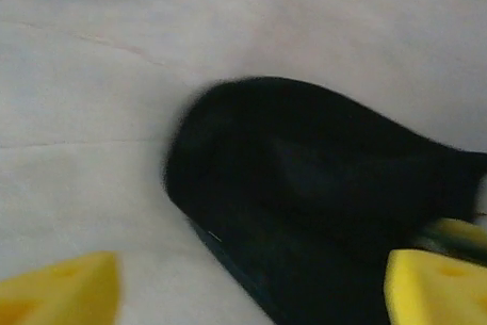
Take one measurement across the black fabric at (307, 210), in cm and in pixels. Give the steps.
Actual span ~ 10.9 cm
Edges: (258, 301), (364, 107)
Span in pixels = sqrt((364 - 258)**2 + (301 - 107)**2) = 221 px
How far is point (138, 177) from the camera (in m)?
0.173
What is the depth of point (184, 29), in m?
0.192
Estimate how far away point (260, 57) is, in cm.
20.8
